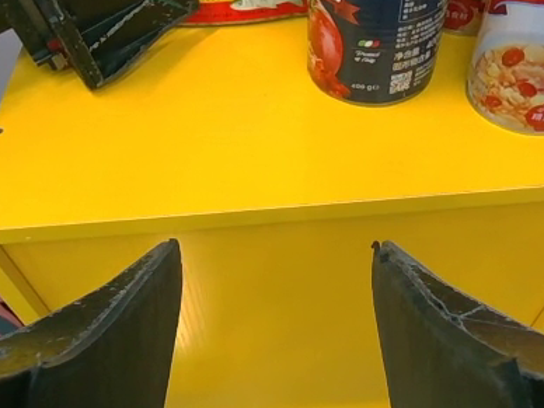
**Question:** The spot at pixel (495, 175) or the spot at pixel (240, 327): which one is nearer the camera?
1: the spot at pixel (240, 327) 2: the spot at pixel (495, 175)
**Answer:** 2

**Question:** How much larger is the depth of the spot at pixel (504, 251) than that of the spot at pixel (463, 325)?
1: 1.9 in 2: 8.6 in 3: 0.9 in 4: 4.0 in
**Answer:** 2

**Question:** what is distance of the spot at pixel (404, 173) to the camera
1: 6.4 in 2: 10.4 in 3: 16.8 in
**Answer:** 2

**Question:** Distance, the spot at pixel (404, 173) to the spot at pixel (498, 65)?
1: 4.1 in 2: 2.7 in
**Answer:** 2

